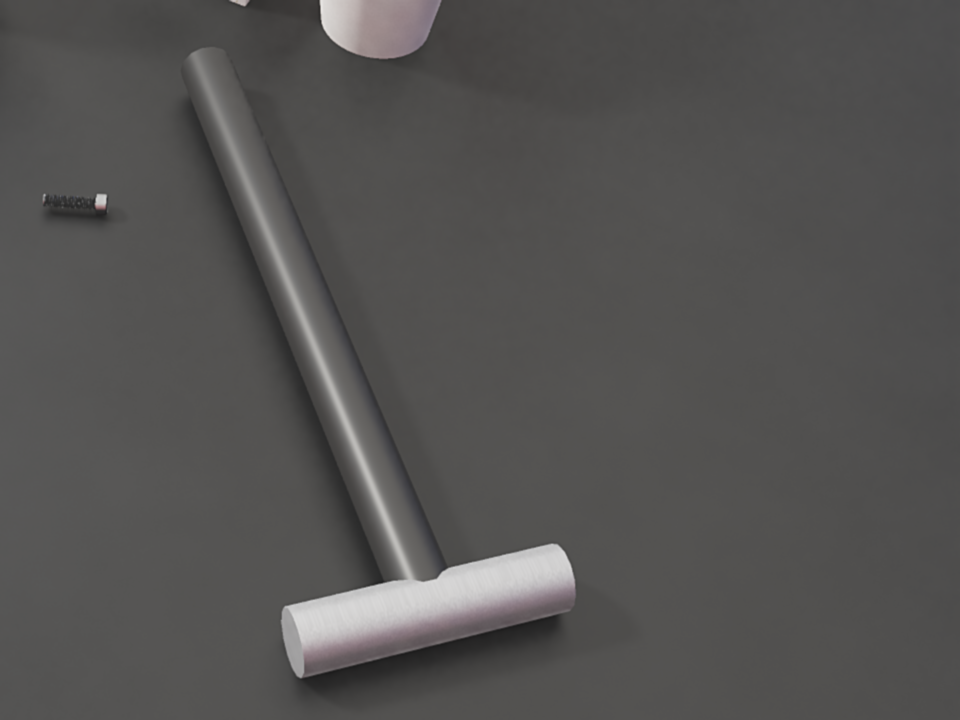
Along the viewing direction, how far away is pixel <771, 652>?
Answer:
Approximately 73.7cm.
Along the viewing direction, how far away is the hammer at <356, 434>?
Answer:
Approximately 74.1cm.
Along the viewing direction, how far away is pixel <203, 548>?
Answer:
Approximately 72.4cm.
